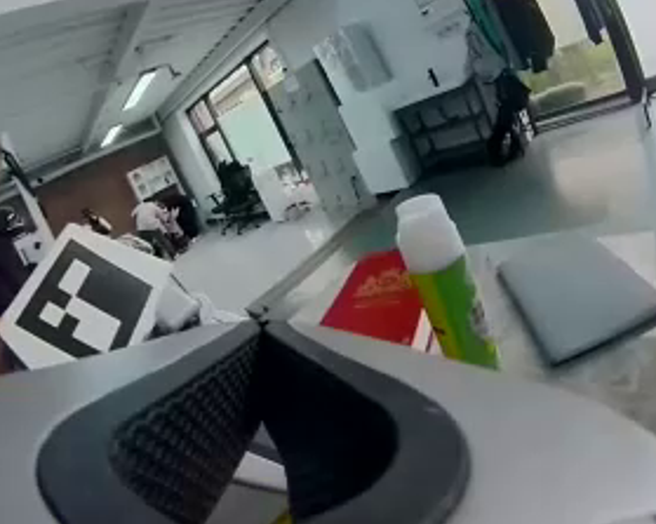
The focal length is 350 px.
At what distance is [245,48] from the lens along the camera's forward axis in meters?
4.207

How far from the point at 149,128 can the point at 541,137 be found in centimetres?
532.0

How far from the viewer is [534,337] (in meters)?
0.435

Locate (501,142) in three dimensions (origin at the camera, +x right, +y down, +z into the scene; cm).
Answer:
(147.8, -90.8, 276.0)

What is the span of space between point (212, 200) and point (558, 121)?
15.536 ft

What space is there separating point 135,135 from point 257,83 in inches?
87.51

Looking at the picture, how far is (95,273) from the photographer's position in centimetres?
15.6

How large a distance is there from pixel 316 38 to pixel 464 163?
2096 millimetres

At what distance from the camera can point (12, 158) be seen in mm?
1325

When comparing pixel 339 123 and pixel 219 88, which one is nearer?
pixel 339 123

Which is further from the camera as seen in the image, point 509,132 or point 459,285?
point 509,132

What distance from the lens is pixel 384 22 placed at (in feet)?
9.432

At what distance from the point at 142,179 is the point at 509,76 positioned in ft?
16.360

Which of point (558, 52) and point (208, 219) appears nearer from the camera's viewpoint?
point (558, 52)

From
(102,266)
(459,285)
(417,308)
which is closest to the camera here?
(102,266)

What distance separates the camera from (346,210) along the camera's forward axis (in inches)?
163.22

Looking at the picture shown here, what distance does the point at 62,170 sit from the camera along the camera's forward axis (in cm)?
429.3

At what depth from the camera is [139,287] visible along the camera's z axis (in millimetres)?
171

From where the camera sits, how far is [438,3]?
8.217ft

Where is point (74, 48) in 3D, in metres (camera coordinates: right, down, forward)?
(-2.281, -1.798, 2.253)

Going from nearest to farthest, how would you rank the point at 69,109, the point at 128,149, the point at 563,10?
the point at 563,10 → the point at 69,109 → the point at 128,149

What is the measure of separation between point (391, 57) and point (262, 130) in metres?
2.517

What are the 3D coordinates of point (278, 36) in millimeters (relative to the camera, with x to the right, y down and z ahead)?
(-541, -2714, 3680)
